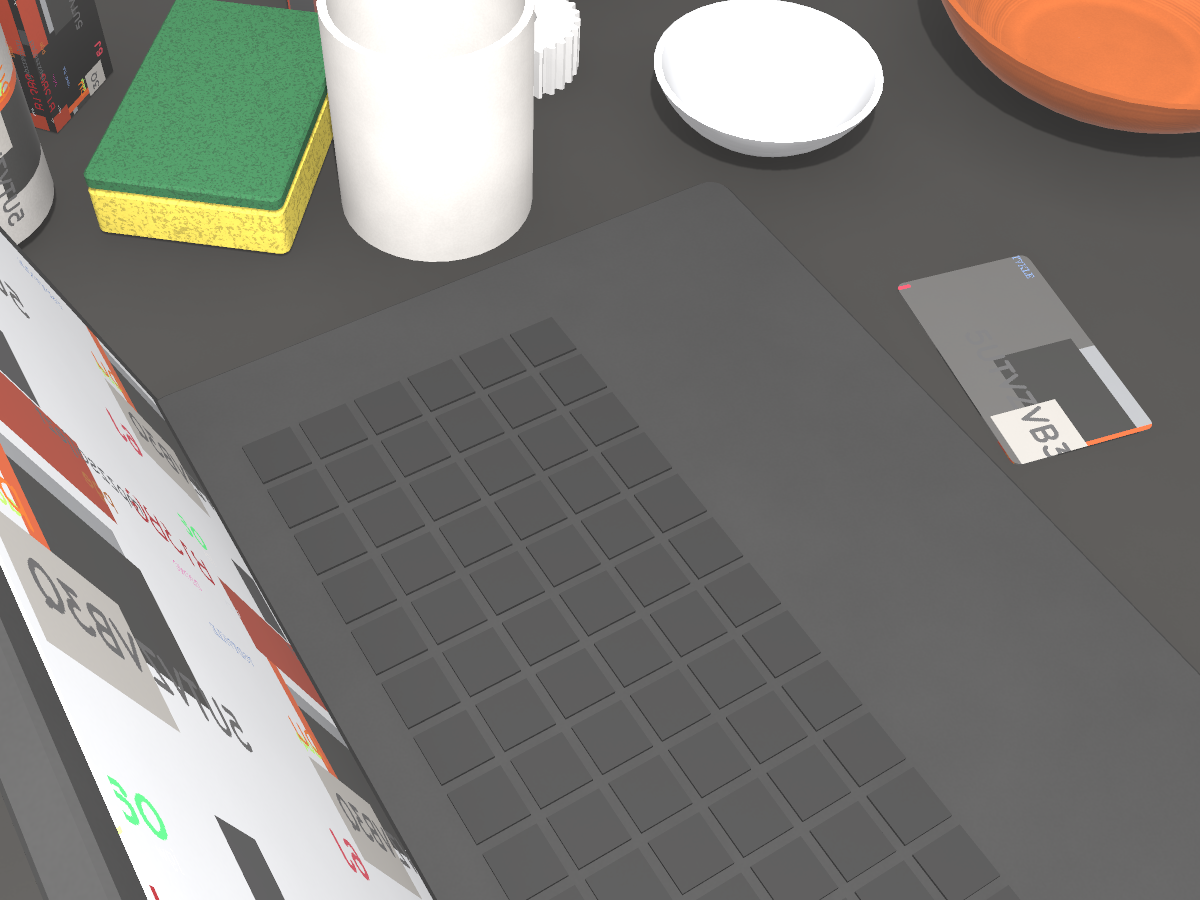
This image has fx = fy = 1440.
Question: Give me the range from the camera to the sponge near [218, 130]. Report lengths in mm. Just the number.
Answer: 510

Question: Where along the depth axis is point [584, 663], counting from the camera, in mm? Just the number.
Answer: 401

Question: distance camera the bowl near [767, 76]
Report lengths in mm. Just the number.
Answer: 582

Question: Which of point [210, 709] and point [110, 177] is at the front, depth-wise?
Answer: point [210, 709]

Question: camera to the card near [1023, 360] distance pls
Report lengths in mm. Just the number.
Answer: 496

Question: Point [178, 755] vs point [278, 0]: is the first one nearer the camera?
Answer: yes

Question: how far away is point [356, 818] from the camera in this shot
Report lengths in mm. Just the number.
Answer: 323

